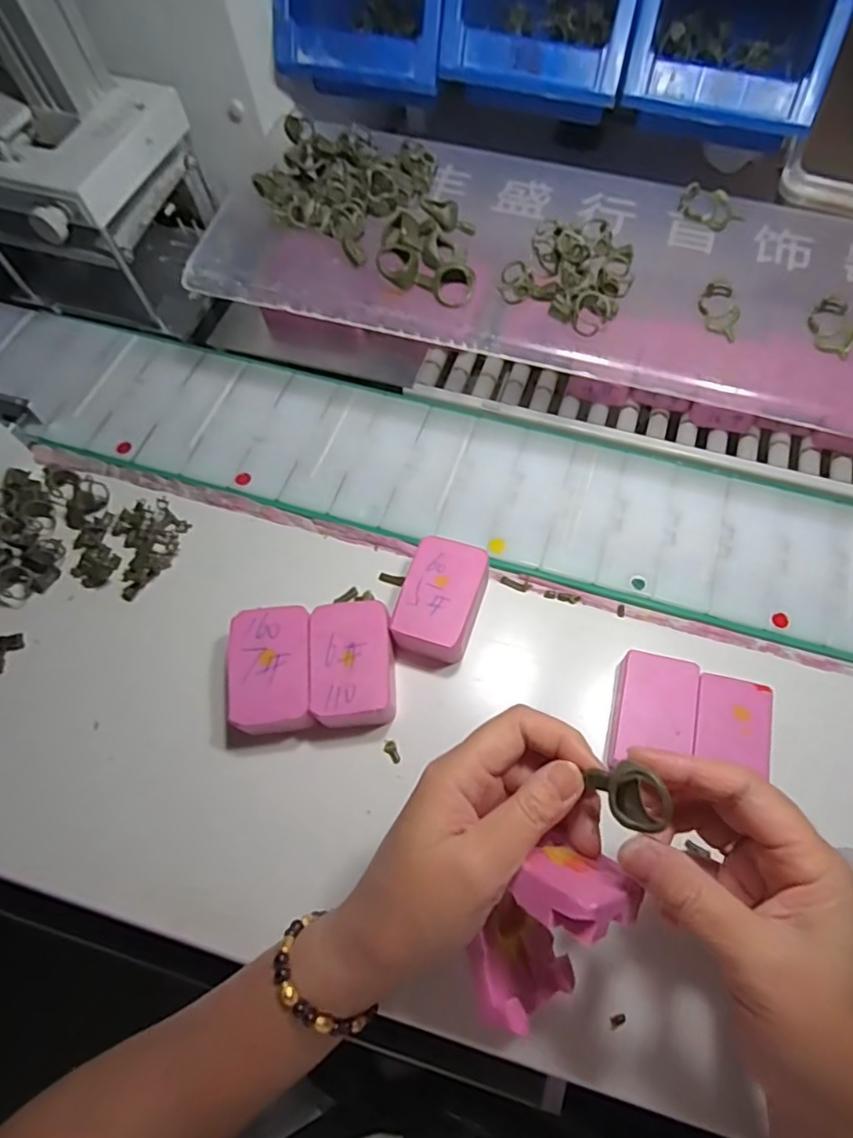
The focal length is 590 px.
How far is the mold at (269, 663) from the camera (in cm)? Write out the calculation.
Edge pixels: (267, 607), (270, 735)
True span ≈ 7.8 cm
Apparent span = √((270 − 267)² + (735 − 607)²) = 128 px
Distance = focal length × true span / apparent span = 590 × 7.8 / 128 = 36.0 cm
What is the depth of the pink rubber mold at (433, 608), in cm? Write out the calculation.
Edge pixels: (458, 542), (419, 658)
True span ≈ 7.8 cm
Apparent span = √((458 − 419)² + (658 − 542)²) = 122 px
Distance = focal length × true span / apparent span = 590 × 7.8 / 122 = 37.7 cm
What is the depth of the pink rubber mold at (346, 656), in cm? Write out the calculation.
Edge pixels: (351, 601), (351, 728)
True span ≈ 7.7 cm
Apparent span = 728 − 601 = 127 px
Distance = focal length × true span / apparent span = 590 × 7.7 / 127 = 35.8 cm
